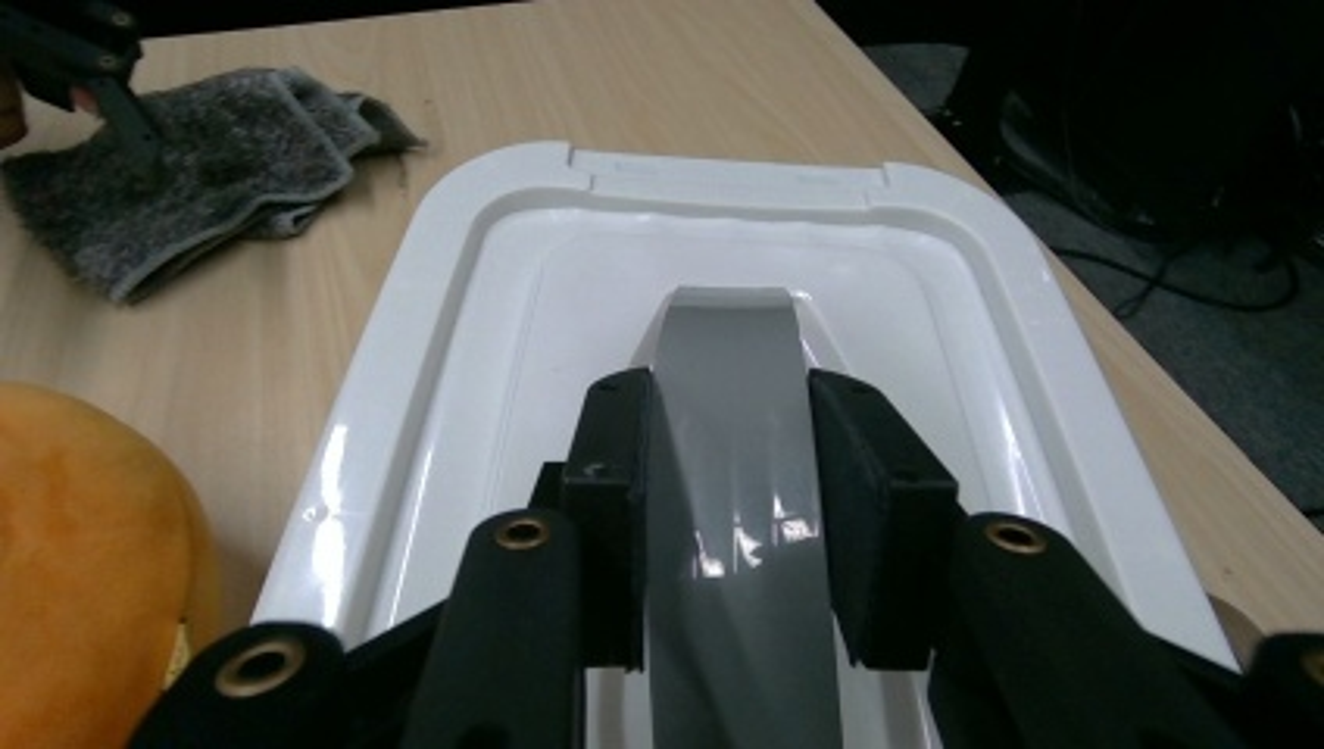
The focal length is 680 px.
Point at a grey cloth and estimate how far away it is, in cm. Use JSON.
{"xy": [263, 135], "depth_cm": 34.7}
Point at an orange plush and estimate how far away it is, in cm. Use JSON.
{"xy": [107, 563], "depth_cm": 17.8}
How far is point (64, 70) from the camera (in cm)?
27.7
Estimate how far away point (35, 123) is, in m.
0.398
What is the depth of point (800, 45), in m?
0.509
